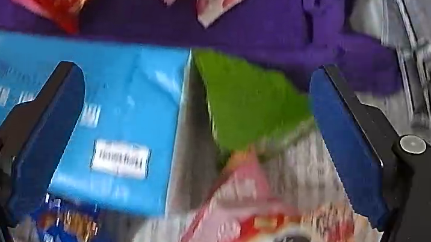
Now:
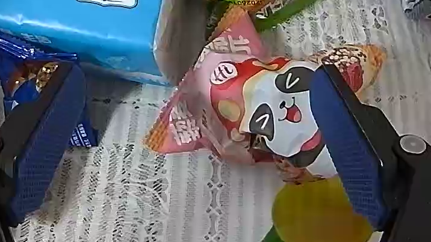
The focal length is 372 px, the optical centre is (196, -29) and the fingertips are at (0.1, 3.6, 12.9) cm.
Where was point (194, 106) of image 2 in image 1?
out of view
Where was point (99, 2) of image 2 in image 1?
[113, 173]
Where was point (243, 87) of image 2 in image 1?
out of view
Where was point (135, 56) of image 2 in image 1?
[149, 213]
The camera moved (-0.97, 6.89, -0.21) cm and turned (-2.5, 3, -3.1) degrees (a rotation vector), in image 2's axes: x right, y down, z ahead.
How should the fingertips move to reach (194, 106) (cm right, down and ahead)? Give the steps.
Match in image 1: out of view, so can't triangulate
Estimated depth ~ 14.8 cm
Right of the camera ~ -0.1 cm
Down from the camera ~ 5.6 cm
Offset = (right, down, depth) - fingertips = (-0.1, 5.6, 14.8) - (0.1, 3.6, 12.9) = (-0.2, 2.0, 1.9) cm
Between the fingers? no
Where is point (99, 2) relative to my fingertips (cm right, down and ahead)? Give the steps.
Match in image 1: (113, 173)
Lens distortion: too large to triangulate
Estimated depth ~ 15.2 cm
Right of the camera = (x - centre x) * depth / focal length = (99 - 196) * 15.2 / 372 = -4.0 cm
Down from the camera = (y - centre y) * depth / focal length = (2 - (-29)) * 15.2 / 372 = 1.3 cm
Offset = (right, down, depth) - fingertips = (-4.0, 1.3, 15.2) - (0.1, 3.6, 12.9) = (-4.1, -2.3, 2.3) cm
Between the fingers? no
